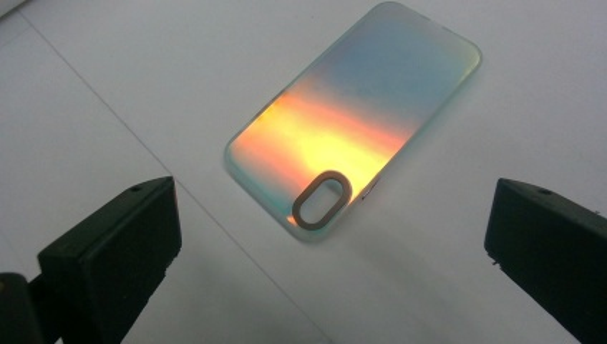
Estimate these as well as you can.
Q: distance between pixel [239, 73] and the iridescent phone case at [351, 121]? ~3.1 inches
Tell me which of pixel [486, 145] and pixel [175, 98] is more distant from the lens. pixel [175, 98]
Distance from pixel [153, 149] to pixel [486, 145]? ~7.5 inches
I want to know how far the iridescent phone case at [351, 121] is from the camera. ~7.1 inches
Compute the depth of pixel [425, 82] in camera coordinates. ~7.3 inches
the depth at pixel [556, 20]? ~7.5 inches
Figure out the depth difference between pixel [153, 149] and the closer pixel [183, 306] ~1.3 inches
